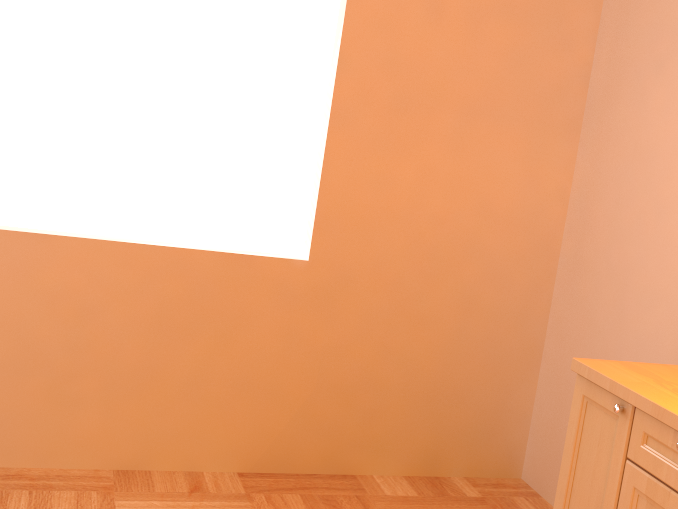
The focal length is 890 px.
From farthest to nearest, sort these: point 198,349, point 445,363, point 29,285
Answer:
point 445,363
point 198,349
point 29,285

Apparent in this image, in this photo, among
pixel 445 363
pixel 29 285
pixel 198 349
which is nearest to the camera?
pixel 29 285

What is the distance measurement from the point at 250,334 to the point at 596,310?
55.6 inches

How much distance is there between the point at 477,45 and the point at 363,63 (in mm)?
504

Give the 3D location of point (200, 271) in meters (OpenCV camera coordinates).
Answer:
(-0.54, 0.06, 3.49)

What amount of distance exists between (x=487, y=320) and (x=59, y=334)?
1766 millimetres

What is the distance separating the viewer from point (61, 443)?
3469mm

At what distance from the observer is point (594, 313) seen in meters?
3.62

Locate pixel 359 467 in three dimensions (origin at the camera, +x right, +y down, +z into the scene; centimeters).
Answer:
(9, 91, 383)

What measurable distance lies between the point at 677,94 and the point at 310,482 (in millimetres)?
2103

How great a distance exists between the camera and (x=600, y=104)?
3.71m

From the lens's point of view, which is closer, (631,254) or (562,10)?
(631,254)

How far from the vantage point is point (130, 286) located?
135 inches

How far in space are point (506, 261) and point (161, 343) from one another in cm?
150

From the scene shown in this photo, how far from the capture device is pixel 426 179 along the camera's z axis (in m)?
3.69

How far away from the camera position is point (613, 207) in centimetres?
356

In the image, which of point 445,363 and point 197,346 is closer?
point 197,346

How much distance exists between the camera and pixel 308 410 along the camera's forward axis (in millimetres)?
3721

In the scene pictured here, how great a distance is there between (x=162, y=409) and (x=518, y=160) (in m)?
1.80

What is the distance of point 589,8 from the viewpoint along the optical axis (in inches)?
148

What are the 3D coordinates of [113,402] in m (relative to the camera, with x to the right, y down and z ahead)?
(-0.87, 0.57, 3.49)

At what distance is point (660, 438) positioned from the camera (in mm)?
2243
